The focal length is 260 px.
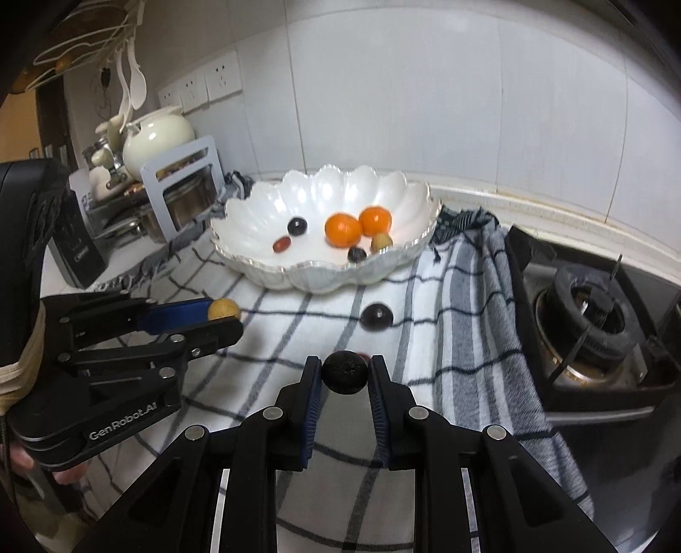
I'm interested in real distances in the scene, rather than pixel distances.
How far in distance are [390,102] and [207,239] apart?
365 mm

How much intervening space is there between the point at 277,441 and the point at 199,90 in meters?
0.61

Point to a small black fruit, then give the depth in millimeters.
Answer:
(344, 372), 111 millimeters

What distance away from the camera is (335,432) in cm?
17.0

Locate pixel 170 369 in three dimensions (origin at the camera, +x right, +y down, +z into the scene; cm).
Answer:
(-7.3, 3.2, 8.9)

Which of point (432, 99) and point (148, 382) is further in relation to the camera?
point (432, 99)

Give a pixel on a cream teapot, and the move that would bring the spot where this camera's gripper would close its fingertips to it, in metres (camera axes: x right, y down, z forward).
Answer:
[158,135], offset (-0.338, -0.320, 0.191)

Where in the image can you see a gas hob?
(595, 315)

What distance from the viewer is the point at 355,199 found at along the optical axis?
404 millimetres

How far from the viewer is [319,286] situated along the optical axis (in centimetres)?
23.7

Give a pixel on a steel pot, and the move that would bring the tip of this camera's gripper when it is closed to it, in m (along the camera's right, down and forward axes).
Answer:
[187,191], offset (-0.298, -0.228, 0.276)

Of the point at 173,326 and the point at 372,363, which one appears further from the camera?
the point at 173,326

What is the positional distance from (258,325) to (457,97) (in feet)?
1.37

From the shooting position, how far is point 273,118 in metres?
0.39

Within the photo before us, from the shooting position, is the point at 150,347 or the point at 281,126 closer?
the point at 150,347

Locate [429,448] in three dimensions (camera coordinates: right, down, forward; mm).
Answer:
(24, 44, 62)

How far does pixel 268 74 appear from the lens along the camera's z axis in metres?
0.33

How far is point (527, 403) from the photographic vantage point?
0.426ft

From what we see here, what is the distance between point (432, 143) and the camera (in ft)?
1.16

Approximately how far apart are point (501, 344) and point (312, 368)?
14.7 cm

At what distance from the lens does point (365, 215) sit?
330 mm
